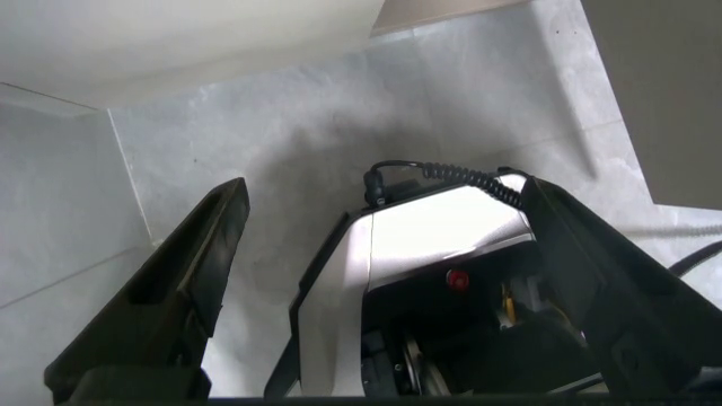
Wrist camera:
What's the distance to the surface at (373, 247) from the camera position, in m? 0.463 m.
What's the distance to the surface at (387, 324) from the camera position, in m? 0.510 m.
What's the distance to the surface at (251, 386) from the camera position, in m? 0.720 m.
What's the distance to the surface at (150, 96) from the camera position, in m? 0.471 m.
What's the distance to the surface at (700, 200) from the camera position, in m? 0.573 m.
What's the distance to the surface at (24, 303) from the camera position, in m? 0.391 m.
